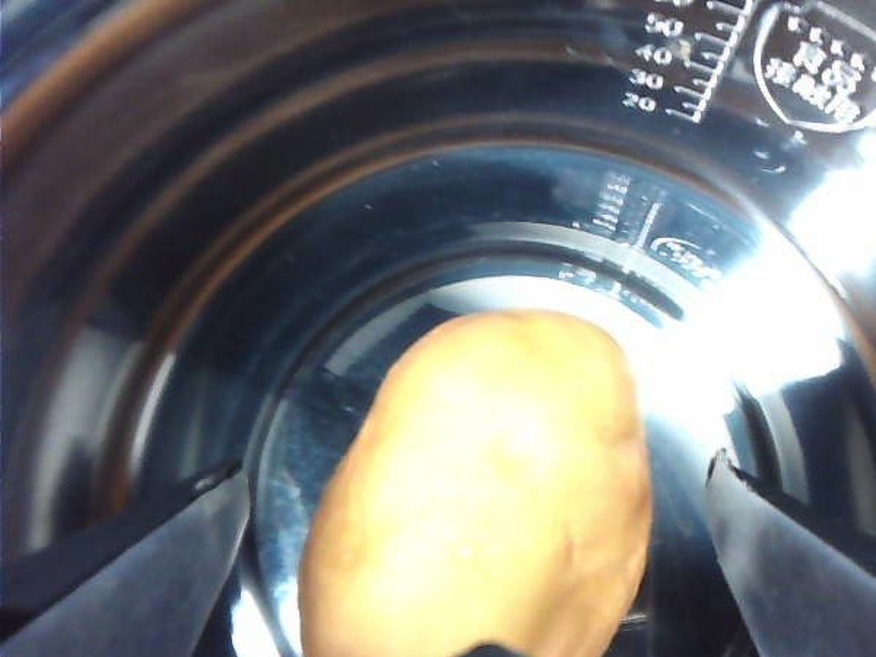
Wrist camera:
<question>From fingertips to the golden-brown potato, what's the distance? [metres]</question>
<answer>0.034 m</answer>
